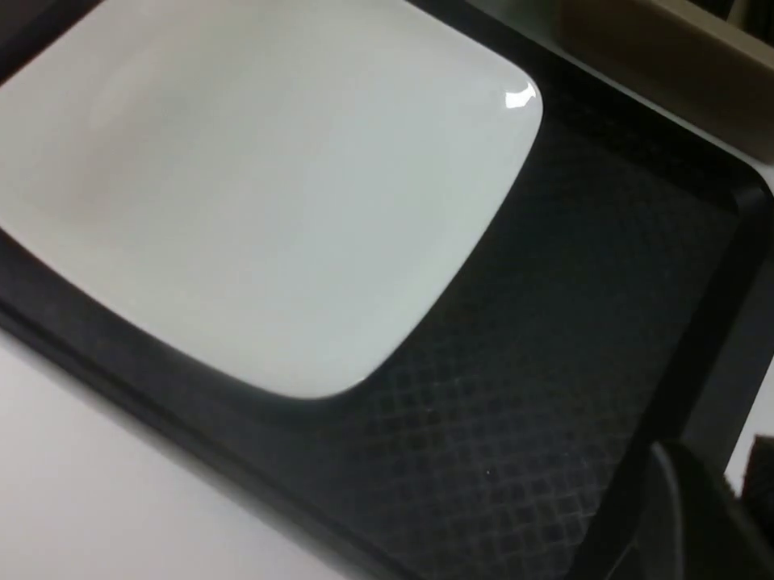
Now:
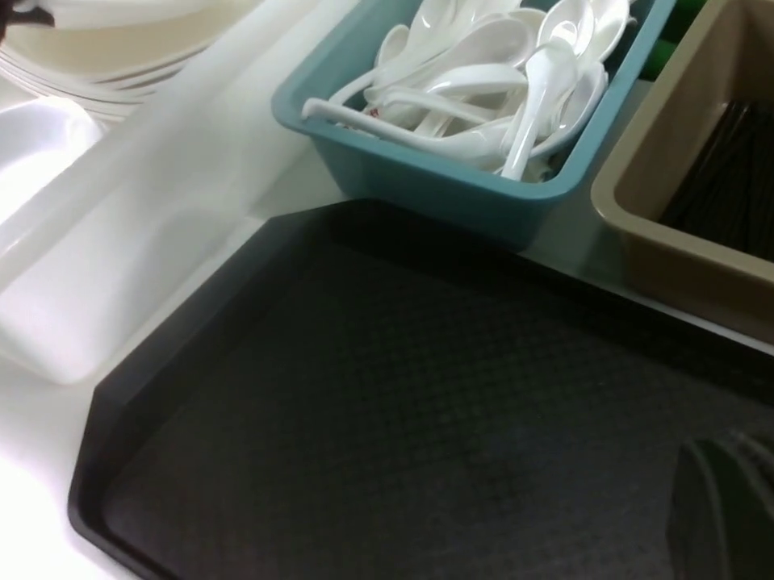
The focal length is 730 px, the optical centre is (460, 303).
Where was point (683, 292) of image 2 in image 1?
[615, 53]
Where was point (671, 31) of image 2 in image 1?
out of view
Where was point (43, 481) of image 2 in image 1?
out of view
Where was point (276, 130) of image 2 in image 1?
out of view
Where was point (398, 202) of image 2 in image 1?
out of view
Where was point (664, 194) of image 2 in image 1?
out of view
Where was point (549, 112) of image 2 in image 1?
out of view
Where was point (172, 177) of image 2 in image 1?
out of view
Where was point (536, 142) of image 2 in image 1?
out of view
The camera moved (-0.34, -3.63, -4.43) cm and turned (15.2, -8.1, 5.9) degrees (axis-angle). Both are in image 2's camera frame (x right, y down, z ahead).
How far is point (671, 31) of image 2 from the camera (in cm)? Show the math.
Same point in image 1: out of view, so can't triangulate
Depth by eye ≈ 65.0 cm
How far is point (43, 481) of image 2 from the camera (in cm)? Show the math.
Same point in image 1: out of view, so can't triangulate
Depth by eye ≈ 43.9 cm
